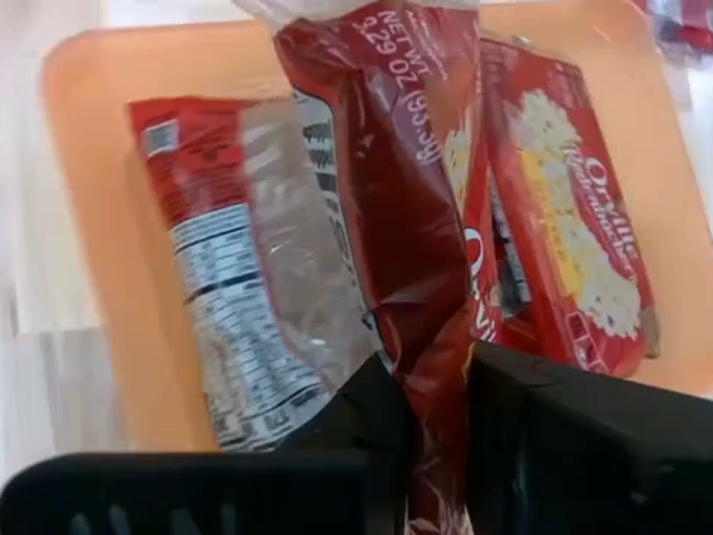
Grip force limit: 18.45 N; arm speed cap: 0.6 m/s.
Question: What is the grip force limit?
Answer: 18.45 N

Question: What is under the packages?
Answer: An orange tray is under the packages.

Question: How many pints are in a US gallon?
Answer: 8 pints

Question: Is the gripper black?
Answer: Yes, it's black

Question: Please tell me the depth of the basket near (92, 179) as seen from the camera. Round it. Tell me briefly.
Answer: In camera coordinates, the basket near (92, 179) has a depth of 22 cm.

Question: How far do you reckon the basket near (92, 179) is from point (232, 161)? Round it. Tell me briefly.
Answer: Between the basket near (92, 179) and point (232, 161), the distance is 7 cm.

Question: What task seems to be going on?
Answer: Picking or placing packaged snacks

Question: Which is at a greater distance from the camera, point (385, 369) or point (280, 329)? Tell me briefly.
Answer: Depth comparison of point (385, 369) and point (280, 329): the farther is point (280, 329).

